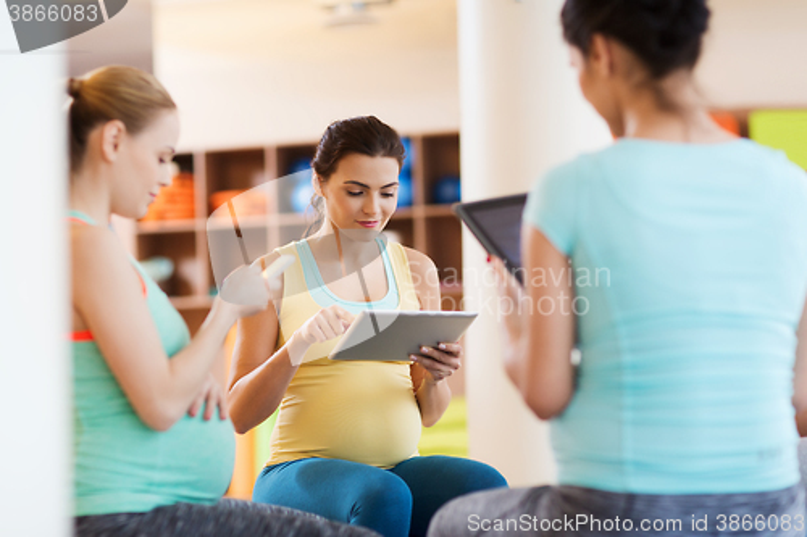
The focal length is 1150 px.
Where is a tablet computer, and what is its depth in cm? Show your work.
Location: (399, 334)
Edge pixels: (334, 347), (475, 318)
Apparent size = sqrt((475 - 334)**2 + (347 - 318)**2) = 144 px
True size ~ 25.3 cm
Depth = focal length * true size / apparent size = 1150 * 25.3 / 144 = 202.0 cm
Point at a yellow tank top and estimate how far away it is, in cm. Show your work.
Location: (344, 386)
Edge pixels: (304, 241), (351, 460)
Apparent size = sqrt((351 - 304)**2 + (460 - 241)**2) = 224 px
True size ~ 43.5 cm
Depth = focal length * true size / apparent size = 1150 * 43.5 / 224 = 223.3 cm
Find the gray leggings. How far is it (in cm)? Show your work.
Location: (215, 523)
Edge pixels: (76, 523), (373, 532)
Apparent size = sqrt((373 - 76)**2 + (532 - 523)**2) = 297 px
True size ~ 41.8 cm
Depth = focal length * true size / apparent size = 1150 * 41.8 / 297 = 161.9 cm
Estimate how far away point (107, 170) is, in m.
1.641
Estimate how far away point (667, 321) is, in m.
1.477
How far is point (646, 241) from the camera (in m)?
1.475
